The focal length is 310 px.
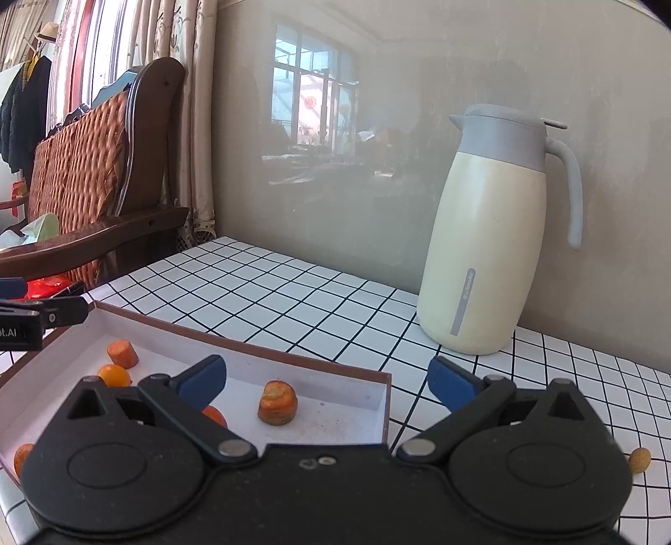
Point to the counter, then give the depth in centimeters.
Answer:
(294,294), 43.8 centimeters

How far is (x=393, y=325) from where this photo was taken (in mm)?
381

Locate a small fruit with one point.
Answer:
(638, 460)

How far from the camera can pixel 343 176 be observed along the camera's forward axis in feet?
1.60

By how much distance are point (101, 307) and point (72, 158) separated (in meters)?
0.77

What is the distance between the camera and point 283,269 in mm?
505

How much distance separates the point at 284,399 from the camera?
0.766 feet

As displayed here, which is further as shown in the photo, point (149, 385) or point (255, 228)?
point (255, 228)

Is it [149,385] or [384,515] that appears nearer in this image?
[384,515]

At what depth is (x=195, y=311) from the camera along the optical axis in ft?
1.24

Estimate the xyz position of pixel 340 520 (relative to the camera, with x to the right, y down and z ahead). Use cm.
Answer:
(0.2, 3.7, 3.9)

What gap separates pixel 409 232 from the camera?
0.46 metres

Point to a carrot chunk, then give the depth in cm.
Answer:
(278, 403), 23.0 cm

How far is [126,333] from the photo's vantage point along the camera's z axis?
291 mm

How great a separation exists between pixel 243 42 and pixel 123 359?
23.97 inches

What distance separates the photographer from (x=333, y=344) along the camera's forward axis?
34.2 cm

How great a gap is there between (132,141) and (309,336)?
0.51 m

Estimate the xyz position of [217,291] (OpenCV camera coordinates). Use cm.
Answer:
(-15.9, 0.9, 43.0)

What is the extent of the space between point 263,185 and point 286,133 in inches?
4.47

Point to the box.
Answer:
(380, 403)

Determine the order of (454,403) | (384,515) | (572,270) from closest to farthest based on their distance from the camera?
(384,515)
(454,403)
(572,270)

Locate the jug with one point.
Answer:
(487, 252)
